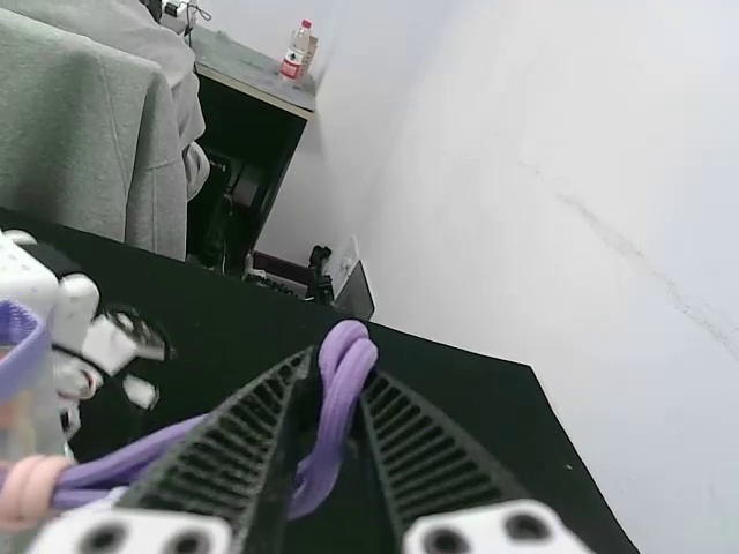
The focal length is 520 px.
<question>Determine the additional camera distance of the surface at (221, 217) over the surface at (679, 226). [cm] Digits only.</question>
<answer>140.9</answer>
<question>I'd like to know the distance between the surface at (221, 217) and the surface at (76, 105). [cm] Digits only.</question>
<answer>150.4</answer>
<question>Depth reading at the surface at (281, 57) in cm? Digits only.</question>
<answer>200.2</answer>
